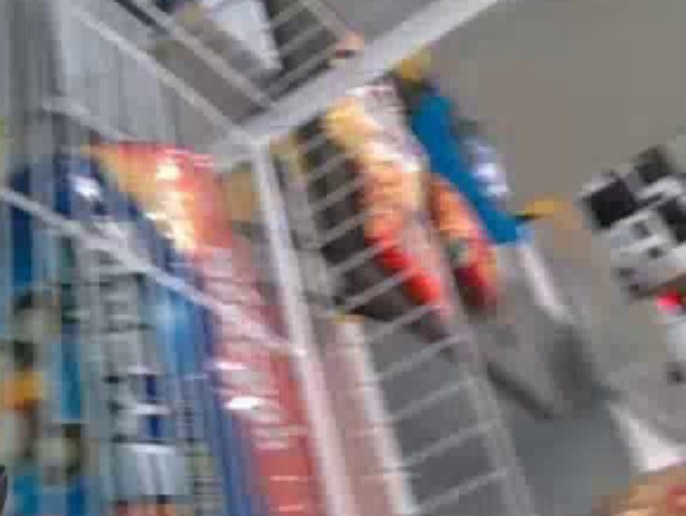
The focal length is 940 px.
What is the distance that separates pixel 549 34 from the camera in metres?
2.129

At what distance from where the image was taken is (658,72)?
7.554 ft

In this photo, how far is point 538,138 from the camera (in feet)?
7.960

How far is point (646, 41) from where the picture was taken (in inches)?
86.84

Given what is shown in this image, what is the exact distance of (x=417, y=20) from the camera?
61.5cm

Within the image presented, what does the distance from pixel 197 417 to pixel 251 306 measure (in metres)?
0.089

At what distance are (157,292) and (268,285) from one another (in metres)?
0.085

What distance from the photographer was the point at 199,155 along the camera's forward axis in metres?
0.620

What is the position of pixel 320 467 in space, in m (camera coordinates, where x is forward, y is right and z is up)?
(0.524, -0.012, -0.116)

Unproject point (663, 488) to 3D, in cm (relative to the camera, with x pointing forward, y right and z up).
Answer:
(38.2, 13.2, -9.5)

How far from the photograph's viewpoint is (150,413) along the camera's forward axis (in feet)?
1.596

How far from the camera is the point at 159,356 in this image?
0.504 m

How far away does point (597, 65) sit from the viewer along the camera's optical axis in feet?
7.353

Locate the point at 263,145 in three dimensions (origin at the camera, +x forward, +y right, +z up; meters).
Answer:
(0.653, -0.055, 0.079)
